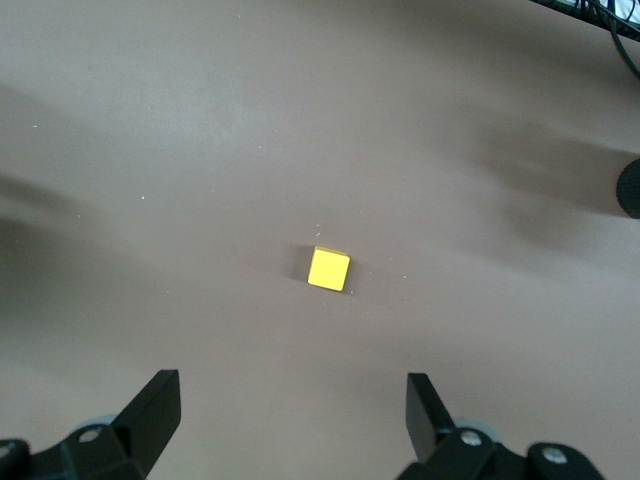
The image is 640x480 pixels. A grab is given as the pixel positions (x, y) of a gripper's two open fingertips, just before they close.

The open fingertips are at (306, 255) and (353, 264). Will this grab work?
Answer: Yes

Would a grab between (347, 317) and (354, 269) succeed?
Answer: No

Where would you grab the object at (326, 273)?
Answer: [[305, 261], [351, 271]]

